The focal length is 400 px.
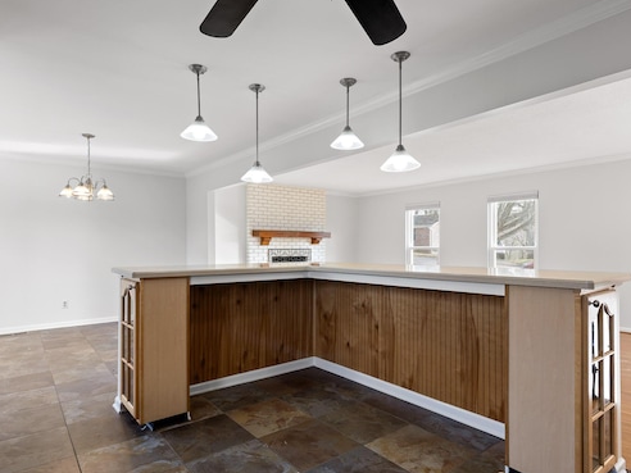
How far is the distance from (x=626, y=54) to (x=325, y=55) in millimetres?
1710

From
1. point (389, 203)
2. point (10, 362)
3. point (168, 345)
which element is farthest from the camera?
point (389, 203)

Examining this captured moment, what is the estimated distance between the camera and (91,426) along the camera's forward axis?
2566 millimetres

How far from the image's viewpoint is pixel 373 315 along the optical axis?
3.28m

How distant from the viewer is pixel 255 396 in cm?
310

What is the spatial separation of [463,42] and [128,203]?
5.45 metres

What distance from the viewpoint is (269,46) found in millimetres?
2703

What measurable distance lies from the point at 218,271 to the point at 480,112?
7.00ft

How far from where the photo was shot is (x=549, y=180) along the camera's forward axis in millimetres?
6227

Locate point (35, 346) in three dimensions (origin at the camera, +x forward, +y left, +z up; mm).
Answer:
(4583, 3295, -1296)

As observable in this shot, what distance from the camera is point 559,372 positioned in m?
1.89

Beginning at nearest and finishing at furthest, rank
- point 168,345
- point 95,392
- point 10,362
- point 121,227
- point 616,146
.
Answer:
point 168,345
point 95,392
point 10,362
point 616,146
point 121,227

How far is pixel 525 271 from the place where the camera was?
2350 millimetres

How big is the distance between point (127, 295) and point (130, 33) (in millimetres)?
1675

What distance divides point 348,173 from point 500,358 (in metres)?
4.37

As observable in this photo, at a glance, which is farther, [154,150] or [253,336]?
[154,150]

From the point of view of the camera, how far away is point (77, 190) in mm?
4417

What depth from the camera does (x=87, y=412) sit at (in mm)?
2785

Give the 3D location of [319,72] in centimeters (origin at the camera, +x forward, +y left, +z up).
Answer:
(310, -3, 125)

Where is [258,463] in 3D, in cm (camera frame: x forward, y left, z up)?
(215, 31, -123)

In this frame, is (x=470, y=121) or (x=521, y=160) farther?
(x=521, y=160)

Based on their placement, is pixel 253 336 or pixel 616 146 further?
pixel 616 146

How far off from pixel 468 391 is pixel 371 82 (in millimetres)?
2381
